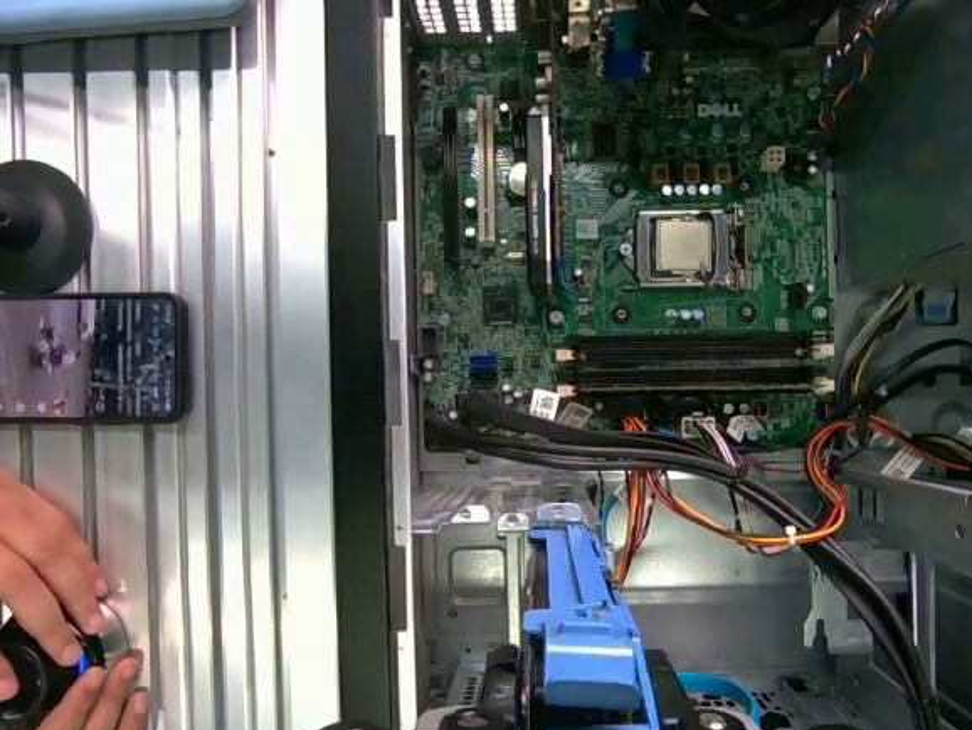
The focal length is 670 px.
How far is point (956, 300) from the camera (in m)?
0.402
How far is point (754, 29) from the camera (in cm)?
32.7
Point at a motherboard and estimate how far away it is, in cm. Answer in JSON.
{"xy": [648, 217], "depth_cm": 38.9}
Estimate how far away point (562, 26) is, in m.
0.373
